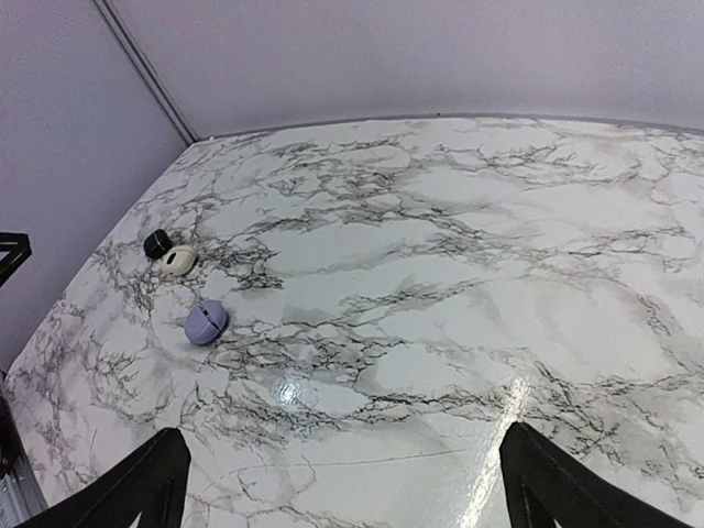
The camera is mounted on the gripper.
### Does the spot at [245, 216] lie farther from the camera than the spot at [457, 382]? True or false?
True

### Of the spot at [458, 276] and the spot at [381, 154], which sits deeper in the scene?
Of the spot at [458, 276] and the spot at [381, 154], the more distant from the viewpoint is the spot at [381, 154].

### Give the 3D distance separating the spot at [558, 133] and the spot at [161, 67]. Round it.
A string stretched from the spot at [558, 133] to the spot at [161, 67] would measure 33 inches.

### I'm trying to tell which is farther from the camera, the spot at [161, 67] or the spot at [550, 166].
Measured from the camera, the farther of the spot at [161, 67] and the spot at [550, 166] is the spot at [161, 67].

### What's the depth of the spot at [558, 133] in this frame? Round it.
The camera sees the spot at [558, 133] at a depth of 15 inches.

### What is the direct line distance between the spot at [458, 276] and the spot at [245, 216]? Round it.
The distance separating the spot at [458, 276] and the spot at [245, 216] is roughly 12 inches.

